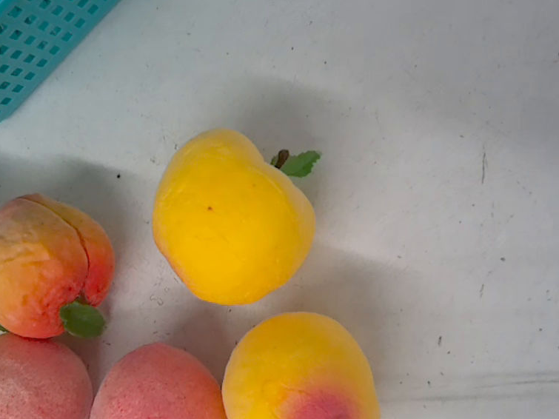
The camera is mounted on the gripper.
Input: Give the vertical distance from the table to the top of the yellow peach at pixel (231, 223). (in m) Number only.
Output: 0.070
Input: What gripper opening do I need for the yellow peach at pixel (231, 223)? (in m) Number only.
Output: 0.075
